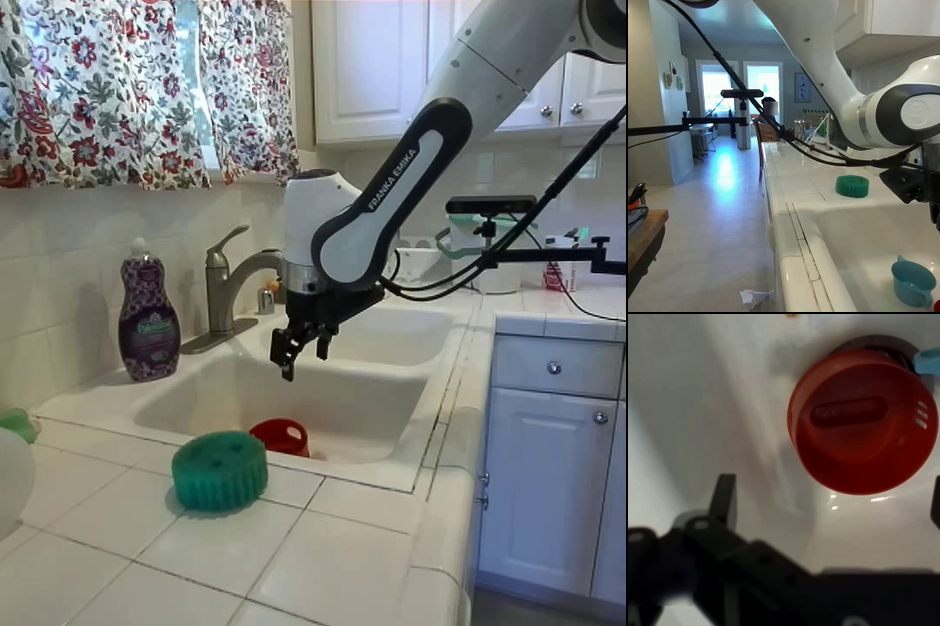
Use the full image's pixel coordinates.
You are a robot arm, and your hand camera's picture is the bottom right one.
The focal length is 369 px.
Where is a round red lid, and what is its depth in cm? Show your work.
Location: (863, 430)
Endpoints: (818, 363), (904, 481)
Size in the image = √((904 - 818)² + (481 - 363)²) = 146 px
Real size ≈ 13.0 cm
Depth = focal length · real size / size in the image = 369 · 13.0 / 146 = 32.9 cm
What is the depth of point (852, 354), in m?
0.31
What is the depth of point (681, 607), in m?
0.28
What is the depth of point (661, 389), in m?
0.24
